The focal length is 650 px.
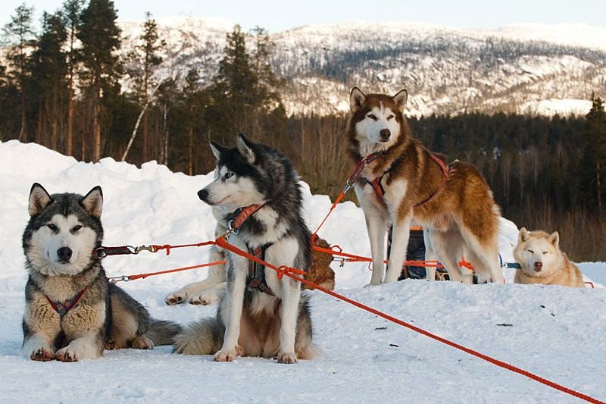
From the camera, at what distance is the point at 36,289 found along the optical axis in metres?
4.41

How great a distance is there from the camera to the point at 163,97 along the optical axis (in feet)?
143

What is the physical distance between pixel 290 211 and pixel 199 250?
8.92 metres

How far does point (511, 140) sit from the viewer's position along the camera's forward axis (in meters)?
79.9

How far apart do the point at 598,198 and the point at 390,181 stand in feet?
172

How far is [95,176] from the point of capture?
15.6 meters

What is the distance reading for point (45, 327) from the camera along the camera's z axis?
4.36 meters

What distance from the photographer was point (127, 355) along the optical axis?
182 inches

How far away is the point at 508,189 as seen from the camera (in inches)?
2518

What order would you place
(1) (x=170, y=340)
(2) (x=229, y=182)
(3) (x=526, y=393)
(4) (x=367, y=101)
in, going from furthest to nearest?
(4) (x=367, y=101), (1) (x=170, y=340), (2) (x=229, y=182), (3) (x=526, y=393)

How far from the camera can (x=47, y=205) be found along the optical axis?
14.8 ft

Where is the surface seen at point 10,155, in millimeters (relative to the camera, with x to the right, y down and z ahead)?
(-7415, -1173, 16562)

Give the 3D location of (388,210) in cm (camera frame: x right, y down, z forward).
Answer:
(98, 10, 751)

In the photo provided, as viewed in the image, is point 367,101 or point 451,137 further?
point 451,137

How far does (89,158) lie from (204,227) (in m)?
24.9

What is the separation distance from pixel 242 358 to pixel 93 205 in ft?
4.95

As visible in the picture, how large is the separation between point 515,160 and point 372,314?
64601 millimetres

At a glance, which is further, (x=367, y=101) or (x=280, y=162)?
(x=367, y=101)

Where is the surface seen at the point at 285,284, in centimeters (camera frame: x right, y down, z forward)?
(-12, 56, 440)

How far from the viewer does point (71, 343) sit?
14.0 feet

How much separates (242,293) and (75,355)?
1.14 meters

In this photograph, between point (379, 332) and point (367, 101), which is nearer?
point (379, 332)

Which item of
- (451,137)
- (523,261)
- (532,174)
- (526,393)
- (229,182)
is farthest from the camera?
(451,137)
